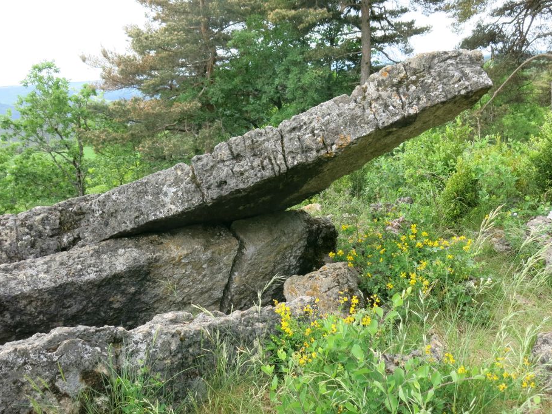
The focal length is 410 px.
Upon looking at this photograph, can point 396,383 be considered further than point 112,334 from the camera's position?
No

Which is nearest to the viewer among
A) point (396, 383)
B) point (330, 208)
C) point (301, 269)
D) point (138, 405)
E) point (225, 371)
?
point (396, 383)

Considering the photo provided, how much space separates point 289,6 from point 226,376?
836 inches

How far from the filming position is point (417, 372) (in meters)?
2.28

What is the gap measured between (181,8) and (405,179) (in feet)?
57.3

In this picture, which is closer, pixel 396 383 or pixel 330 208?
pixel 396 383

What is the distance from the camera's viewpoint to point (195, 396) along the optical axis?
3082 mm

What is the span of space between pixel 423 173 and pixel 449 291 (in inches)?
173

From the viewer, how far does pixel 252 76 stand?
2394 cm

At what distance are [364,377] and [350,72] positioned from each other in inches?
835

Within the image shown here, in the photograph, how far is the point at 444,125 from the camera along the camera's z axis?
1756cm

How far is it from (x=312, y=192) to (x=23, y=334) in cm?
391

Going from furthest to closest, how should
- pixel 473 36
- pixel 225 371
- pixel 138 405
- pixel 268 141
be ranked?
pixel 473 36 > pixel 268 141 > pixel 225 371 > pixel 138 405

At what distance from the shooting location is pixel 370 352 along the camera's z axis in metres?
2.67

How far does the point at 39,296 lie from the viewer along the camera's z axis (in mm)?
4487

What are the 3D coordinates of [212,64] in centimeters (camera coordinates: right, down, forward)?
(-353, -791, 2262)

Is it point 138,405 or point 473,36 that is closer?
point 138,405

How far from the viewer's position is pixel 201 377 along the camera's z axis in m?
3.15

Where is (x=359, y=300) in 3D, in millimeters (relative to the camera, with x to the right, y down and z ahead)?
(905, 1021, 4474)

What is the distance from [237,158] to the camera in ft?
15.3

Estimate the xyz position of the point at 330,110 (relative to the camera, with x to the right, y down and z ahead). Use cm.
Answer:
(61, -108, 459)

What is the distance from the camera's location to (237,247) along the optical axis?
210 inches

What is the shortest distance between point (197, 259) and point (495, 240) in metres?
3.95
